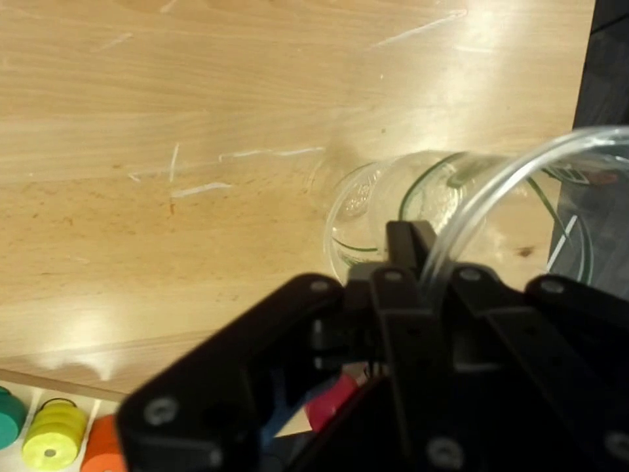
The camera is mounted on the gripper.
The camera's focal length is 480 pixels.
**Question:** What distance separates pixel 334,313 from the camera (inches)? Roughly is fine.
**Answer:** roughly 5 in

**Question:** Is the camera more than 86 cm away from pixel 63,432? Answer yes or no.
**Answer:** no

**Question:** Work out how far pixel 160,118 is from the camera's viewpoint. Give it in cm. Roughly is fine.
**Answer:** roughly 32 cm

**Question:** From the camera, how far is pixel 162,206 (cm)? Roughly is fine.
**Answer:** roughly 34 cm

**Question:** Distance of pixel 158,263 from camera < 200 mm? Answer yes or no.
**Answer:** no

